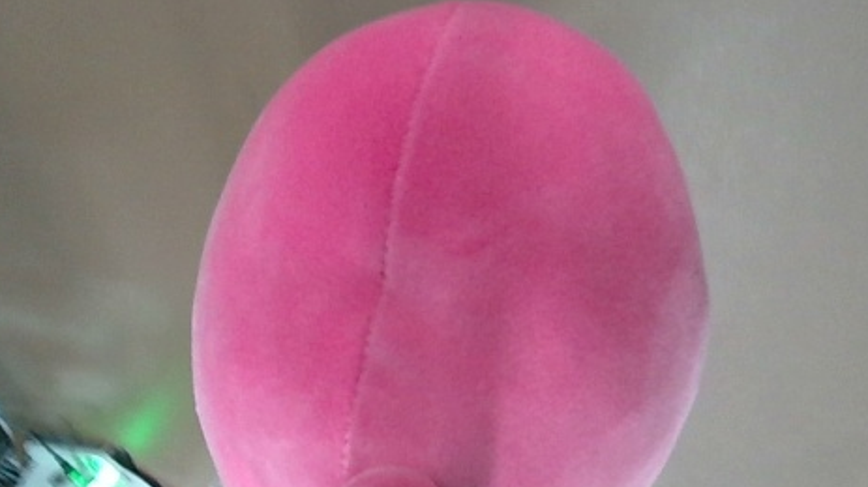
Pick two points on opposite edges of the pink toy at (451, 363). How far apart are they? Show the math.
True size: about 12.3 cm
Edge pixels: (214, 454), (702, 268)
Size in the image = sqrt((702 - 214)^2 + (454 - 268)^2) = 522 px
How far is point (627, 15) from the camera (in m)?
0.42
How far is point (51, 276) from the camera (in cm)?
75.9
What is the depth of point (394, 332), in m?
0.14
